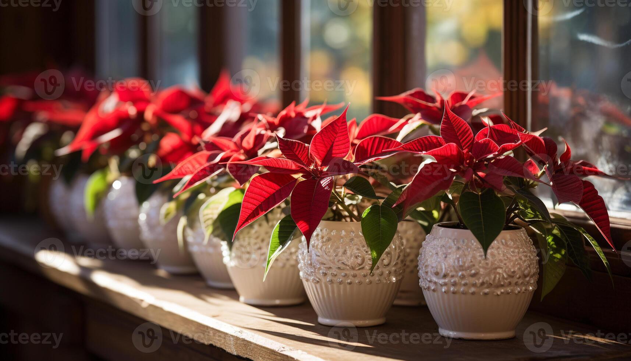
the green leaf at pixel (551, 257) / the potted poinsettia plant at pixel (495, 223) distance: 13 centimetres
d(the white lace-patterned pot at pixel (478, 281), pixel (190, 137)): 62 centimetres
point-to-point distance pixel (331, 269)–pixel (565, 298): 33 centimetres
